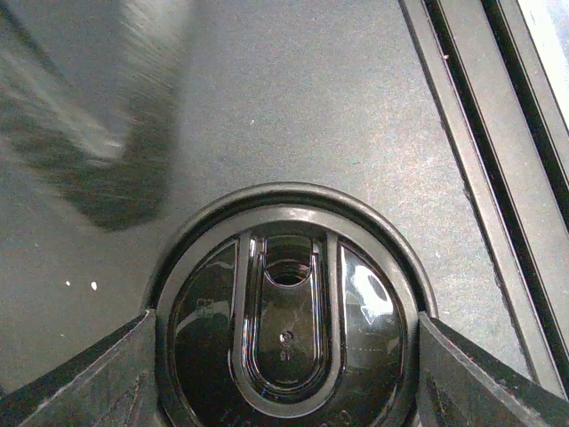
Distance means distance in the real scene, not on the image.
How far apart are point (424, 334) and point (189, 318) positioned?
0.06 m

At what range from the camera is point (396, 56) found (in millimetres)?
197

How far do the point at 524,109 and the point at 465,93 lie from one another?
3.3cm

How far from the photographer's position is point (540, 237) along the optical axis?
0.18 m

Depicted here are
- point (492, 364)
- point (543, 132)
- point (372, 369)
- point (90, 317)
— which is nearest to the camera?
point (492, 364)

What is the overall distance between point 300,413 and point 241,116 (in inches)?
6.45

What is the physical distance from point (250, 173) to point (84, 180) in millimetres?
105

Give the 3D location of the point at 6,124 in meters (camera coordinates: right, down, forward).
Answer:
(-0.181, -0.059, 0.223)

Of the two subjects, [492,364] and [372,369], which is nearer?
[492,364]

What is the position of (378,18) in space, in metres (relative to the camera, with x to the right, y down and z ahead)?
(0.053, -0.114, 0.199)

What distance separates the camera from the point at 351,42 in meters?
0.20

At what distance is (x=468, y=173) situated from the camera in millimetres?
188

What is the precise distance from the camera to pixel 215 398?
3.44 inches

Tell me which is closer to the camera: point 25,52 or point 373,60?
point 373,60

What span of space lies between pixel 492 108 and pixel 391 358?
0.532 feet

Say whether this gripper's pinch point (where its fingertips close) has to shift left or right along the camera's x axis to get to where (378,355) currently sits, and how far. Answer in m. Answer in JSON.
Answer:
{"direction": "right", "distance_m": 0.023}

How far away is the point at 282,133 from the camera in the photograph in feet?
0.66

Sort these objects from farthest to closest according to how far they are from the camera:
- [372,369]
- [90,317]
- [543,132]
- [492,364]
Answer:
[90,317] > [543,132] > [372,369] > [492,364]

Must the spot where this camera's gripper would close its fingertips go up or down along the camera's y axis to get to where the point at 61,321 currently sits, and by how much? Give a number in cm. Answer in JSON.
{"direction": "down", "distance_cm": 3.2}

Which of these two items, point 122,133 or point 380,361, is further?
point 122,133

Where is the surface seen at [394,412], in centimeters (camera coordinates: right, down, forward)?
(2.8, 5.0, 8.8)

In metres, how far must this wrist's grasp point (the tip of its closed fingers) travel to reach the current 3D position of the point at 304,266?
0.02

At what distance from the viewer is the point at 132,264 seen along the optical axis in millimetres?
208

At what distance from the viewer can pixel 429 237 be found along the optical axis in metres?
0.19

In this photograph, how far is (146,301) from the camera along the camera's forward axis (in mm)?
99

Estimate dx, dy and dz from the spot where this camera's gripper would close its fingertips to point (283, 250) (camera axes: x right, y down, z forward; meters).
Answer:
(-0.001, -0.023, 0.002)

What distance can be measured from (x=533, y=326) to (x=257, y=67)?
0.21 metres
